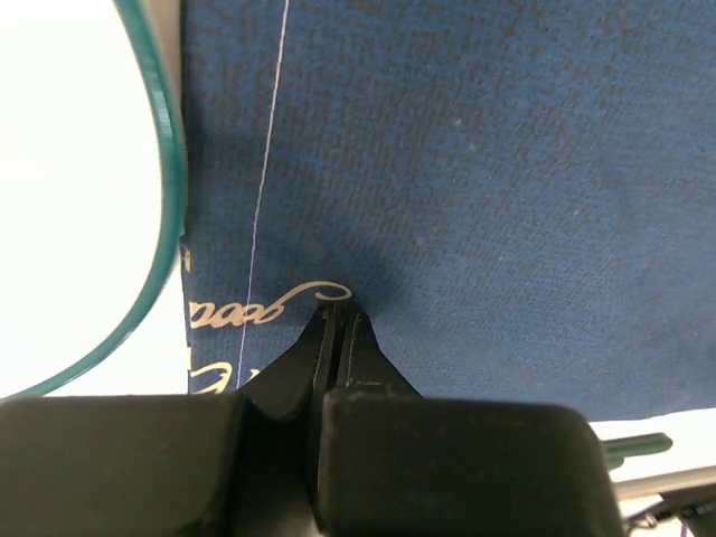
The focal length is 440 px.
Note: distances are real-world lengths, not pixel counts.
Between the spot at pixel [482, 234] and the spot at pixel [479, 332], the distance is 5 cm.
The depth of the spot at pixel [570, 302] is 16 cm.
Going straight from the spot at pixel [357, 166] to the spot at pixel [272, 350] covers 7 cm.
Comparing the spot at pixel [597, 236] with the spot at pixel [650, 284], the object at greater depth is the spot at pixel [650, 284].
The distance between the camera and the spot at pixel [272, 350] comes out to 15 cm.
The spot at pixel [479, 332] appears at a camera distance of 17 cm.
The distance of the spot at pixel [650, 284] from the spot at pixel [597, 236] is about 5 cm.
